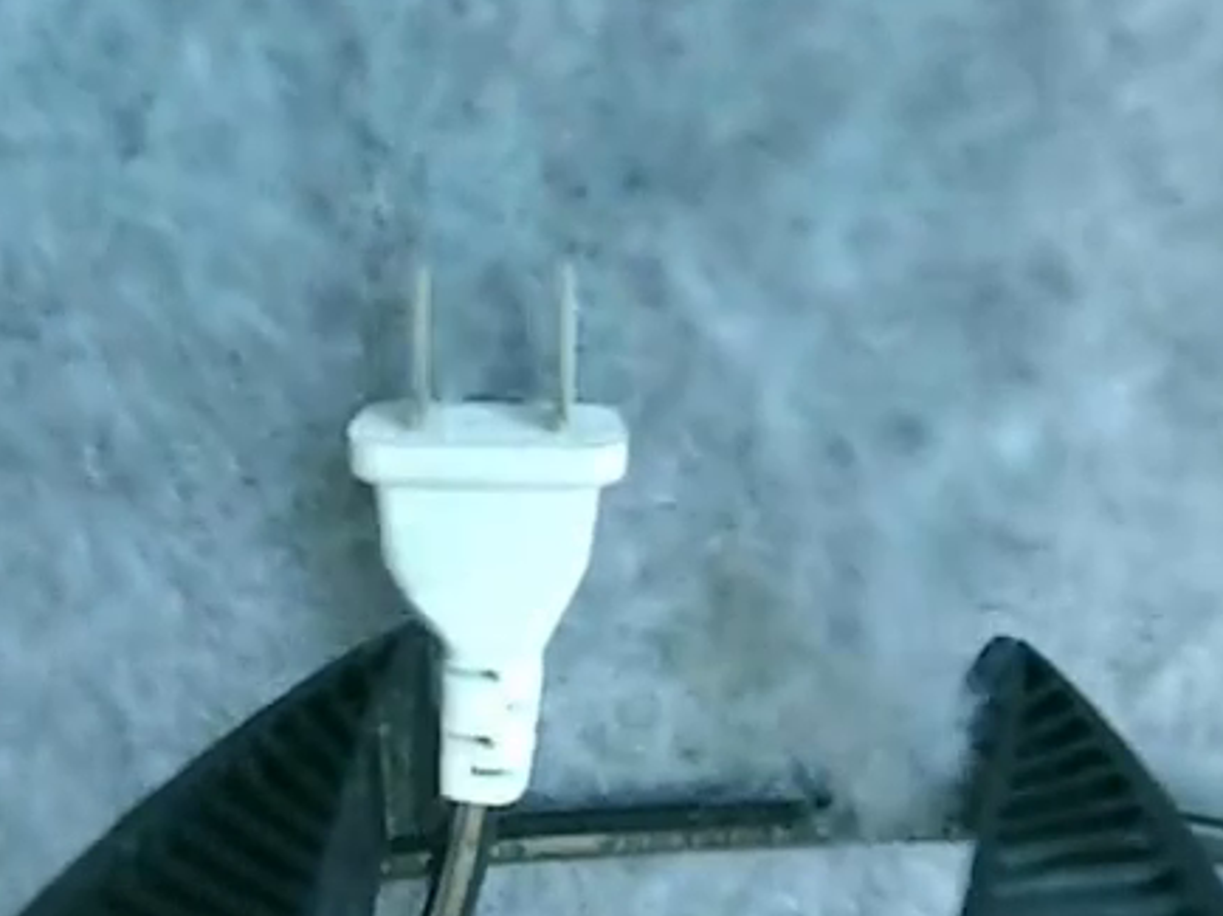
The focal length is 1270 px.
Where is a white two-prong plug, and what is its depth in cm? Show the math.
Location: (483, 508)
Edges: (385, 558), (599, 499)
Size in pixels = sqrt((599 - 385)^2 + (558 - 499)^2) = 222 px
Actual size: about 1.9 cm
Distance from the camera = focal length * actual size / size in pixels = 1270 * 1.9 / 222 = 10.9 cm
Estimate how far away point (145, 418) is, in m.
0.12
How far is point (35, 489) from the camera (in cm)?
11.6
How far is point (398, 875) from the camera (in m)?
0.13
